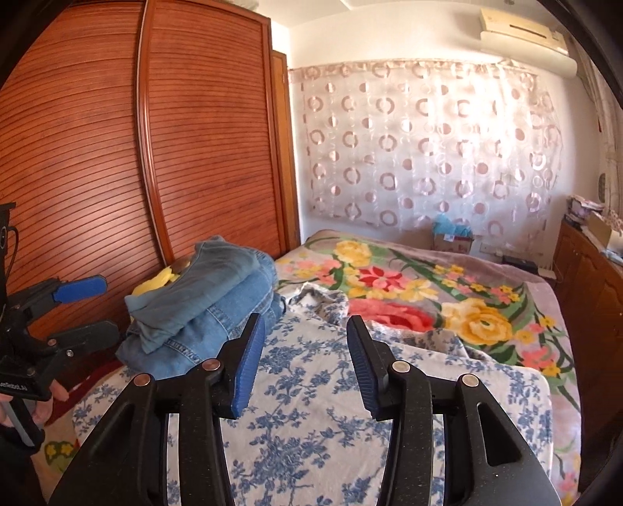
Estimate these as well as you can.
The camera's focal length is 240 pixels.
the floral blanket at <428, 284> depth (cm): 97
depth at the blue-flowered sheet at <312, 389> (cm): 30
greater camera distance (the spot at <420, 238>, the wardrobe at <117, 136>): spot at <420, 238>
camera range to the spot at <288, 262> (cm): 119
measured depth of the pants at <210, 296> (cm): 31
